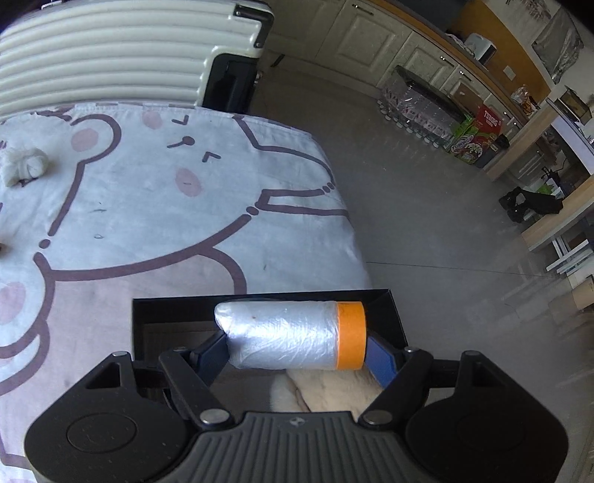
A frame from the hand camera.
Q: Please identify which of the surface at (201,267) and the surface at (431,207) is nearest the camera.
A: The surface at (201,267).
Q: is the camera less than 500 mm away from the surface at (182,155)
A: Yes.
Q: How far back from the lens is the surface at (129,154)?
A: 271 mm.
